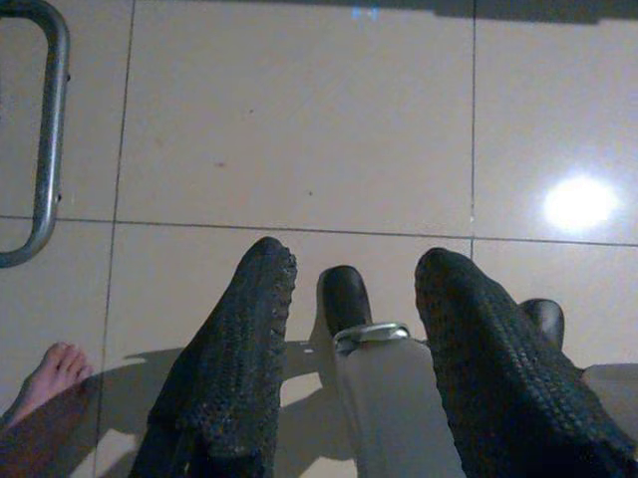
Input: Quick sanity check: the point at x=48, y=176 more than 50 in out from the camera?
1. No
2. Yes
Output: 1. No
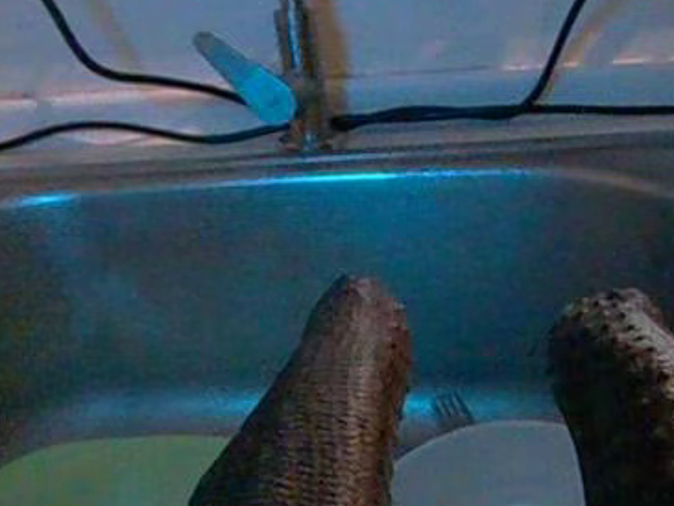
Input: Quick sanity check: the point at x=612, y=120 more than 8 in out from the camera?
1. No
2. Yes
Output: 2. Yes
